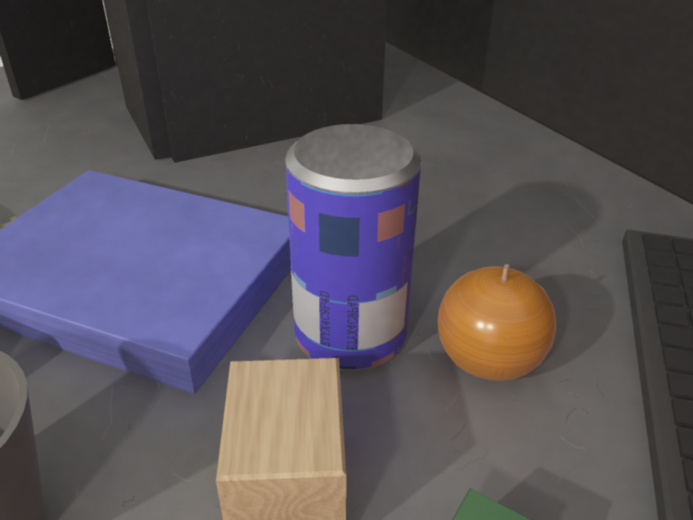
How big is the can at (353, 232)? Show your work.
True span ≈ 13.2 cm
Edge pixels: (353, 124), (353, 370)
Span in pixels = 370 - 124 = 246 px
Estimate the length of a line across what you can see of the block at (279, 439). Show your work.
True span ≈ 4.9 cm
Edge pixels: (221, 439), (343, 439)
Span in pixels = 343 - 221 = 122 px
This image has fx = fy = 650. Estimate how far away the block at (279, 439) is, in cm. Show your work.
Distance = focal length × true span / span in pixels = 650 × 4.9 / 122 = 26.1 cm
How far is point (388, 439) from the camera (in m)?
0.33
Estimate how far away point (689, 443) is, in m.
0.31
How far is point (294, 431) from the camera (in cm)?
26.6
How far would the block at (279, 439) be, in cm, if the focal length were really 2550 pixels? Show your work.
Distance = focal length × true span / span in pixels = 2550 × 4.9 / 122 = 102.4 cm
